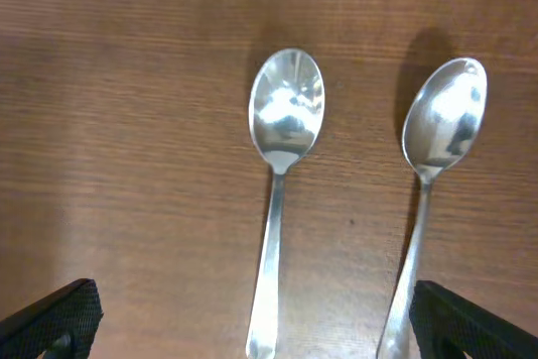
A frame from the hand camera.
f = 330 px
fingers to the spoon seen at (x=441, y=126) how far 0.144 metres.
